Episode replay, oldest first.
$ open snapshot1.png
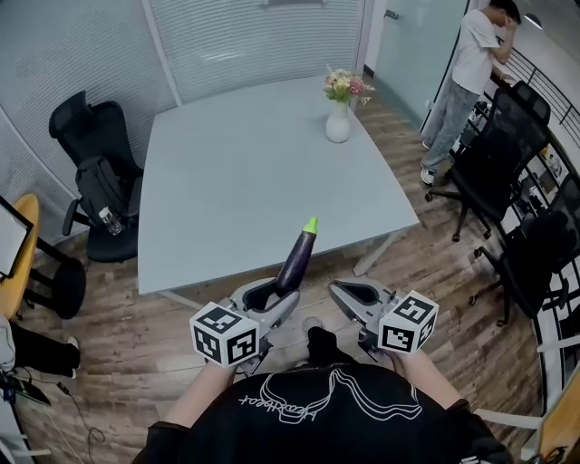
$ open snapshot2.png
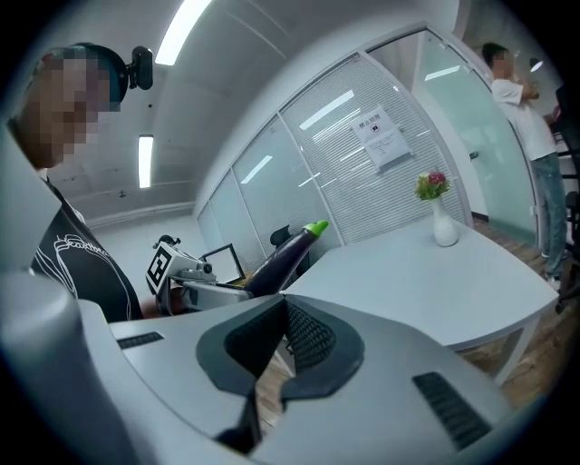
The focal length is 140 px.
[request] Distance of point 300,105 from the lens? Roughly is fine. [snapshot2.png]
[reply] 1.2m.
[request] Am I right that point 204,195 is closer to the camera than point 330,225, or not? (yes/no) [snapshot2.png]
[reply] No.
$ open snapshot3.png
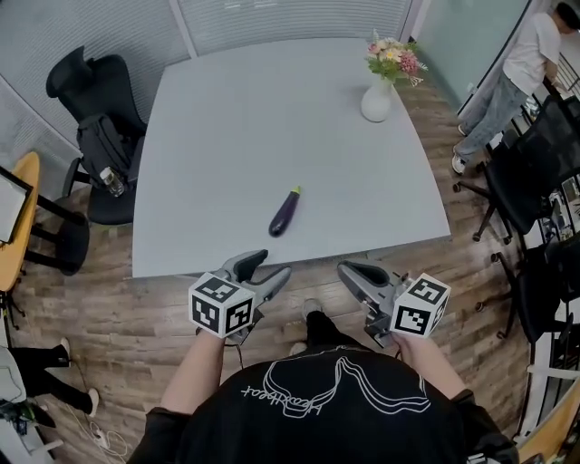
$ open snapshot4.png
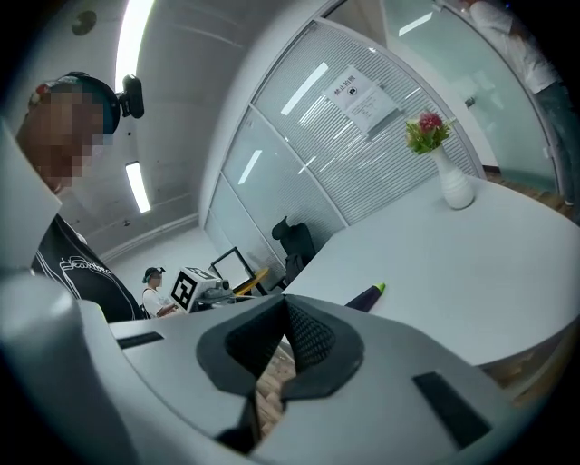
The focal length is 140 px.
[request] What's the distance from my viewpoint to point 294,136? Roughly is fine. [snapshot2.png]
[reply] 1.3m.
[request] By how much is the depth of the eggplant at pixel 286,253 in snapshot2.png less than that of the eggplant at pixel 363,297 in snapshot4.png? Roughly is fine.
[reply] 0.1m.
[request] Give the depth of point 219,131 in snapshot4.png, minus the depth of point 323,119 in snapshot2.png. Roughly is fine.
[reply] 0.5m.
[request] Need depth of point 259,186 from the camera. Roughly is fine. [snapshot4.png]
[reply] 1.6m.
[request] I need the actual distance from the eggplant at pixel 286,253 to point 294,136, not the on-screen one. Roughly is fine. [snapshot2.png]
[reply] 1.5m.
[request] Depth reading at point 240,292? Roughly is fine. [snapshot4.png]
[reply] 1.5m.
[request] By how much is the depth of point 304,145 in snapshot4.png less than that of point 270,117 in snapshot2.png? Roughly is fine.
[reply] 0.3m.
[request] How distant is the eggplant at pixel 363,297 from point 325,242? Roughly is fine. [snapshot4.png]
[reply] 1.1m.
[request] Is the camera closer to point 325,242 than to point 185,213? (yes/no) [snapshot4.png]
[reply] Yes.
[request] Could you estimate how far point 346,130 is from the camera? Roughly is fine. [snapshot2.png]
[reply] 1.0m.
